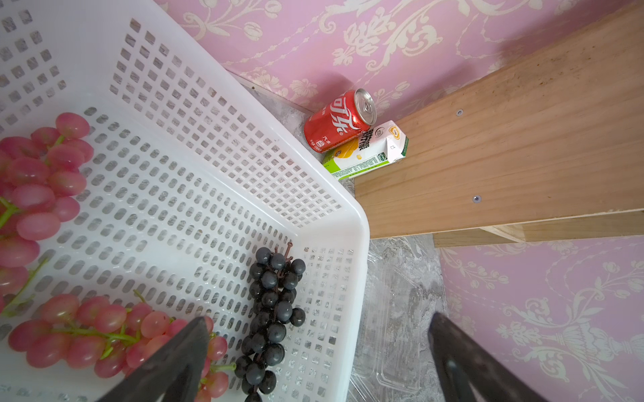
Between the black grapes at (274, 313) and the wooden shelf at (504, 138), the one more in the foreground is the black grapes.
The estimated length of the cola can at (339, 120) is 0.121 m.
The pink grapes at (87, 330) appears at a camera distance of 0.163 m.
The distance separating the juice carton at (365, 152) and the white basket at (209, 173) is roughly 0.223 m.
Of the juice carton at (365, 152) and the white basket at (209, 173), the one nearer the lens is the white basket.
